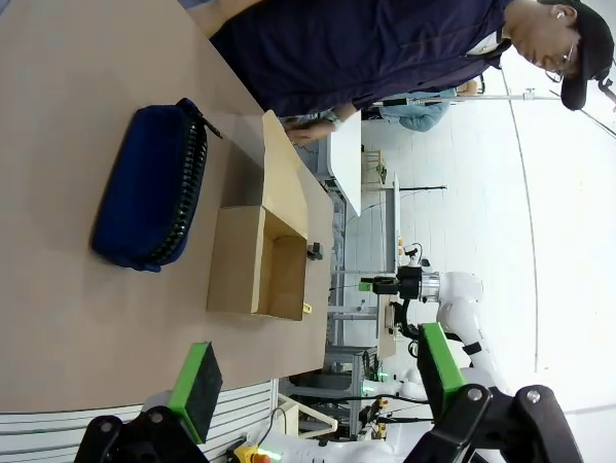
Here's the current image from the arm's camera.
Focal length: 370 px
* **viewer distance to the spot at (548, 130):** 393 centimeters
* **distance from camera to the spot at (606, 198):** 343 centimeters
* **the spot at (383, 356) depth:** 267 centimeters
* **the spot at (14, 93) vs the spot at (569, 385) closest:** the spot at (14, 93)
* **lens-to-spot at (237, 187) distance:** 70 centimeters
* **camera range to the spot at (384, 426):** 276 centimeters
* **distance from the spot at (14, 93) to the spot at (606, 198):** 498 centimeters
